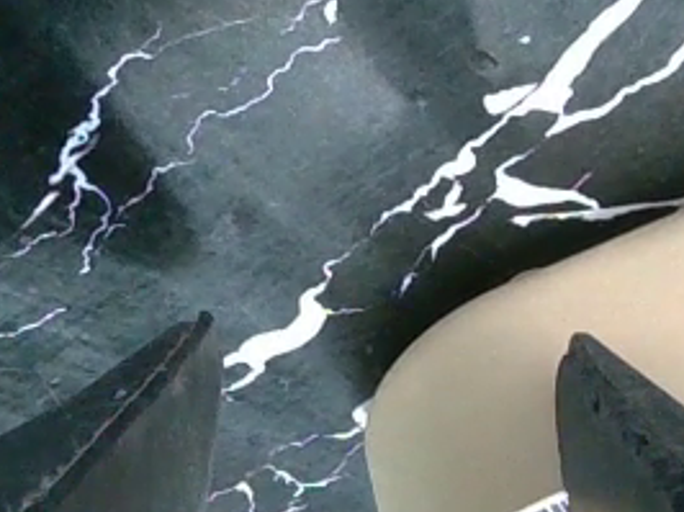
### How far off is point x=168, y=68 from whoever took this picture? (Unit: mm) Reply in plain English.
Relative to the camera, point x=168, y=68 sits at a depth of 128 mm.

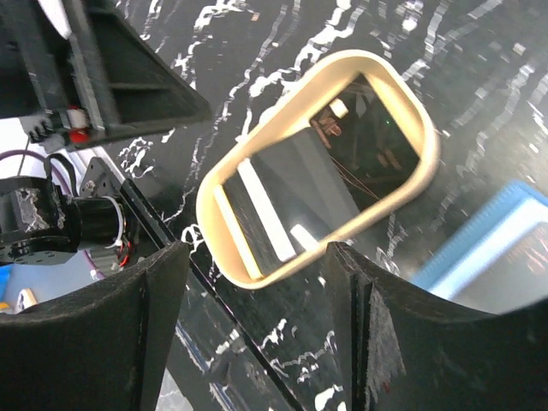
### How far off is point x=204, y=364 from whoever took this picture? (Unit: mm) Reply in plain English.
Relative to the camera, point x=204, y=364 sits at a depth of 354 mm.

